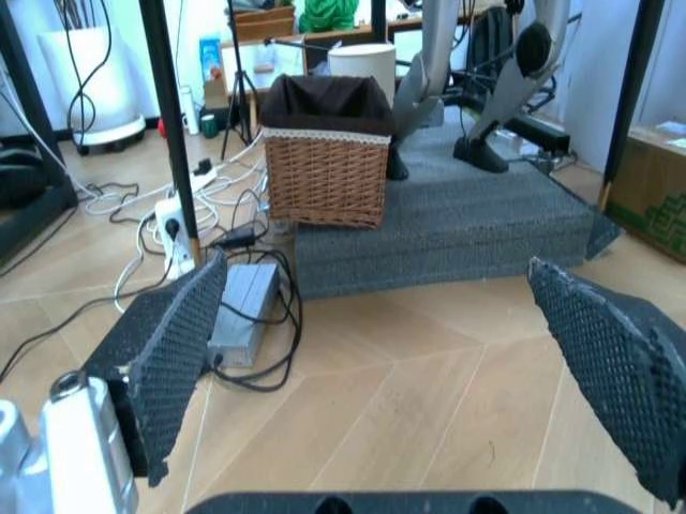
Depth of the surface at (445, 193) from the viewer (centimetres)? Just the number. 102.3
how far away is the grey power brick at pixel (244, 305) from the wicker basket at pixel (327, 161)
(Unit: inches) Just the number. 12.7
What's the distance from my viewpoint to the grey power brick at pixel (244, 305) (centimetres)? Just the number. 81.8
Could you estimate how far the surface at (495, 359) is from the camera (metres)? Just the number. 0.722
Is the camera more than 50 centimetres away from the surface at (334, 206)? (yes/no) Yes.
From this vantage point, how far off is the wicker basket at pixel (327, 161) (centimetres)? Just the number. 83.2
